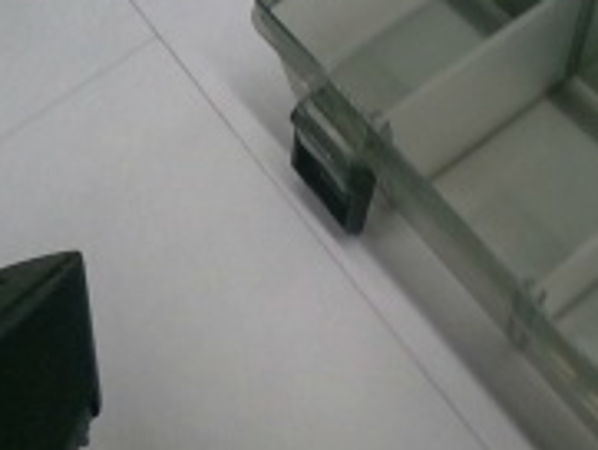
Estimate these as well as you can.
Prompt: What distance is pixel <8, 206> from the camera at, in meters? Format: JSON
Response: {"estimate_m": 0.214}

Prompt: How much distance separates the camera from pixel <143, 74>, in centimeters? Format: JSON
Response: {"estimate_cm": 22.4}

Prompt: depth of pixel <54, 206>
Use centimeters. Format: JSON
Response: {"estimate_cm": 21.1}

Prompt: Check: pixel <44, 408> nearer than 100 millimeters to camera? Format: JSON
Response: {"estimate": true}

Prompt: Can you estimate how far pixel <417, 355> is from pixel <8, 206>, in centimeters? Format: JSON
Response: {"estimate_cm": 12.4}

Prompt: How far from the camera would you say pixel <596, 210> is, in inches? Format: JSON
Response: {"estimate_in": 7.0}

